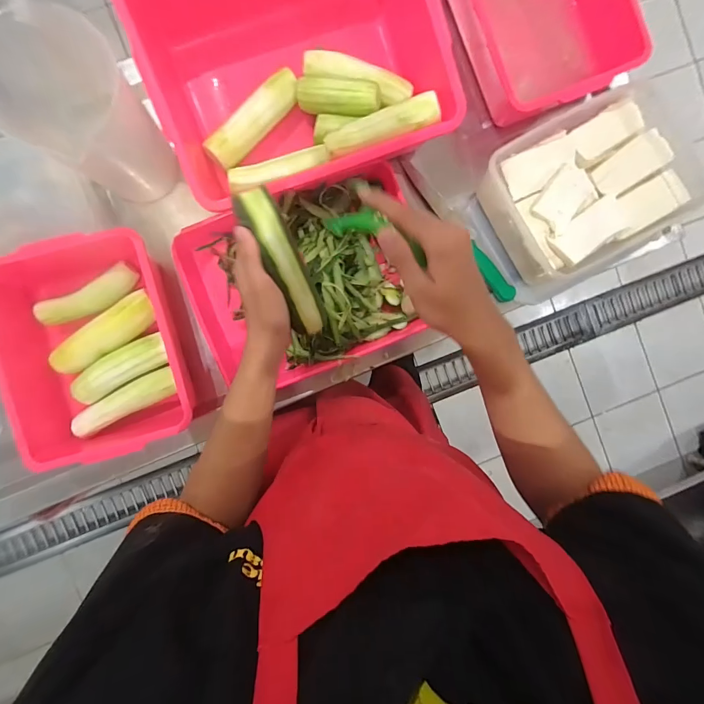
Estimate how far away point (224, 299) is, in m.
0.557
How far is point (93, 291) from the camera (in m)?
0.556
